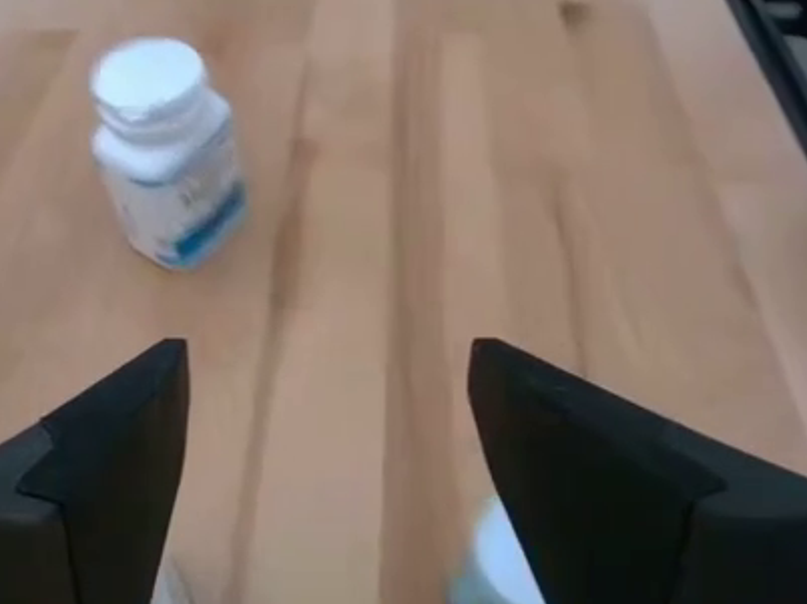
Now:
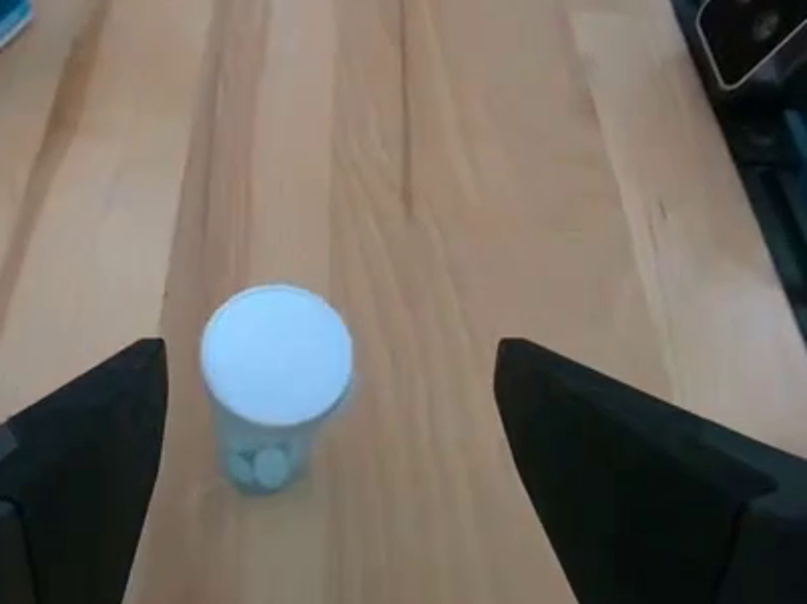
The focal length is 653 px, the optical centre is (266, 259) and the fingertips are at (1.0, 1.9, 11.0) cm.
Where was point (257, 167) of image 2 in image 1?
[447, 339]
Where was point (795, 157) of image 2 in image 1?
out of view
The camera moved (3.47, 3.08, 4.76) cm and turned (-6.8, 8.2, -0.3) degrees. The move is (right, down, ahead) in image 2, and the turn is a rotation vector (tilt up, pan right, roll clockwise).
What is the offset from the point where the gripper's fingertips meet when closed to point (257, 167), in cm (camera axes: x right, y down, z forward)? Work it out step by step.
Same point in image 1: (447, 339)
Lens distortion: small
With the camera's turn undone = (447, 339) rotated by (6.8, -8.2, 0.3) degrees = (348, 260)
Parallax in y = 260 − 167 = 93 px
Pixels from centre = 260 − 259 = 1 px
Depth = (focal length × move down − pixels from centre × move ahead) ÷ parallax = (653 × 3.08 − 1 × 4.76) ÷ 93 = (2011.24 − 4.76) ÷ 93 = 2006.48 ÷ 93 = 21.6 cm
Right of the camera = (x − centre x) × depth ÷ focal length = (257 − 266) × 21.6 ÷ 653 = -0.3 cm
Down from the camera = (y − centre y) × depth ÷ focal length = (167 − 259) × 21.6 ÷ 653 = -3.0 cm
Offset = (right, down, depth) − fingertips = (-0.3, -3.0, 21.6) − (1.0, 1.9, 11.0) = (-1.3, -4.9, 10.6) cm
Would closing now pinch that exact spot? no
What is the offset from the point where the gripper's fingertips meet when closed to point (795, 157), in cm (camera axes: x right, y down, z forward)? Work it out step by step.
Same point in image 1: out of view, so can't triangulate
Estimated depth ≈ 20.7 cm
Right of the camera ≈ 17.1 cm
Down from the camera ≈ -3.3 cm
Offset = (right, down, depth) − fingertips = (17.1, -3.3, 20.7) − (1.0, 1.9, 11.0) = (16.1, -5.2, 9.7) cm
Would closing now pinch that exact spot? no
